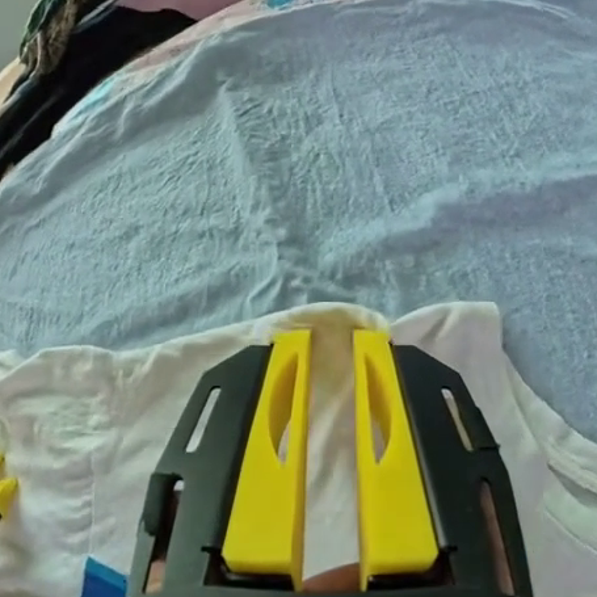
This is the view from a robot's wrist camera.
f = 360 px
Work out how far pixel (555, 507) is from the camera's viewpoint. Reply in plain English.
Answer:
Estimated at 12.4 cm.
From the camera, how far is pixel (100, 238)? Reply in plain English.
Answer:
27.0 cm from the camera.
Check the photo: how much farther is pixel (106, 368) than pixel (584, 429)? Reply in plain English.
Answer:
My estimate is 7.6 cm.
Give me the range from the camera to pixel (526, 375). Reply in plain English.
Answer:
Around 15.5 cm.
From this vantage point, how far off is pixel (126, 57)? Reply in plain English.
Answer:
I'd estimate 90.3 cm.
